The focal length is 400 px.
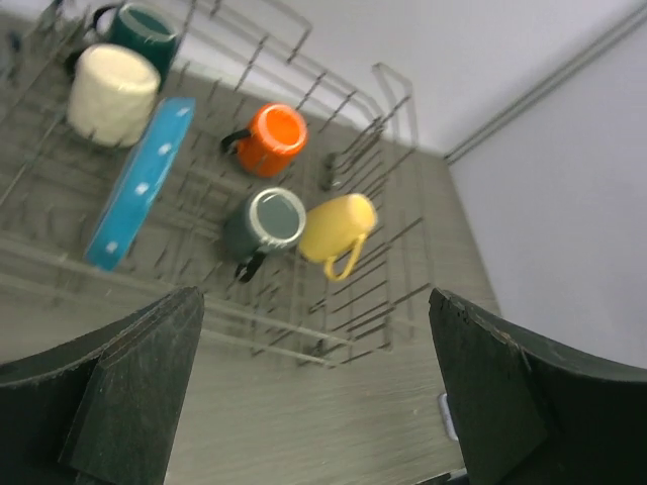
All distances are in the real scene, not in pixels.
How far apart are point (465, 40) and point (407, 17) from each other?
14.7 centimetres

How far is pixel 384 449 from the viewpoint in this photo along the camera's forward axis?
58.1 centimetres

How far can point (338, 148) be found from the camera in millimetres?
833

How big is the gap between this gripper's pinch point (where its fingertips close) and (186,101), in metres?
0.296

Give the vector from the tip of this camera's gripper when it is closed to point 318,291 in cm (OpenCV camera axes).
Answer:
(-0.5, 5.7, 48.9)

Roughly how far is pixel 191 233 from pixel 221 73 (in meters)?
0.342

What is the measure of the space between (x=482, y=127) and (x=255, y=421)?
0.908 metres

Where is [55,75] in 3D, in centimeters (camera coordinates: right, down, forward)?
(-36.6, -23.0, 53.3)

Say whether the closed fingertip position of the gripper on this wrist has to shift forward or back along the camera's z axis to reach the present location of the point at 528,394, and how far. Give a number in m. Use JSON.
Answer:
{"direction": "back", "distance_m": 0.071}

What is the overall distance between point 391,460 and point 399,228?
0.436m

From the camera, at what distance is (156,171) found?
0.320 meters

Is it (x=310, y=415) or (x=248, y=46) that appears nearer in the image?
(x=310, y=415)

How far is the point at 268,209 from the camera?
1.594 feet

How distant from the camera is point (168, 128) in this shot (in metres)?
0.334

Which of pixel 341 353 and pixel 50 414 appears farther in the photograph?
pixel 341 353

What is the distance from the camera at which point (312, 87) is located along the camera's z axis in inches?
30.48

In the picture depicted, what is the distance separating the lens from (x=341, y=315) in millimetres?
643

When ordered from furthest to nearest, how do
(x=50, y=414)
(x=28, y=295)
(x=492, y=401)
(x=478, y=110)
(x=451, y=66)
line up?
(x=478, y=110), (x=451, y=66), (x=28, y=295), (x=492, y=401), (x=50, y=414)

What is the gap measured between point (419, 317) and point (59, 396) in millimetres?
721

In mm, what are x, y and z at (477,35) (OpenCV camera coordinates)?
(304, -414, 778)

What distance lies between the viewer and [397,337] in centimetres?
69.1

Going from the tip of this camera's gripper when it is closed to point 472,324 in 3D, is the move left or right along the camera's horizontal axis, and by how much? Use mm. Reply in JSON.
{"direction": "right", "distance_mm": 43}

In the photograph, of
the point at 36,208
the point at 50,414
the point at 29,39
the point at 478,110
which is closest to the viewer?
the point at 50,414

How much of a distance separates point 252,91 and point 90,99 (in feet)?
1.160

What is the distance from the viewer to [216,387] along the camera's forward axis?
48.8 cm

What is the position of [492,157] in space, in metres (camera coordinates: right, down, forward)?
(0.437, -0.227, 1.025)

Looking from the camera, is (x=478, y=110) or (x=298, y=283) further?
(x=478, y=110)
